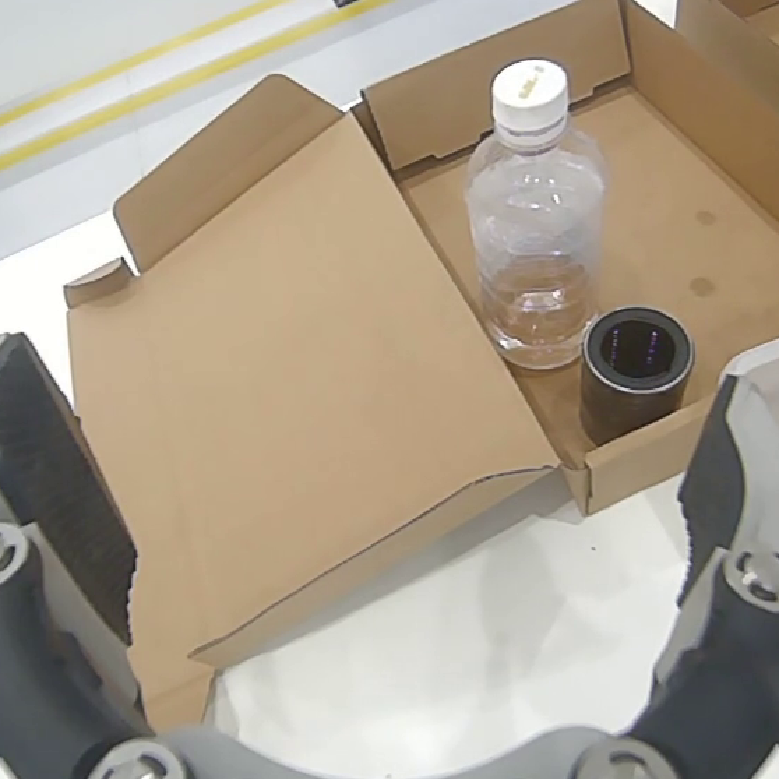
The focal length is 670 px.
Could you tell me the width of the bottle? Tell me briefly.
About 6.1 centimeters across.
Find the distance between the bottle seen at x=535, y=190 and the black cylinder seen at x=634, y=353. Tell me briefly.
I'd say 10.4 centimeters.
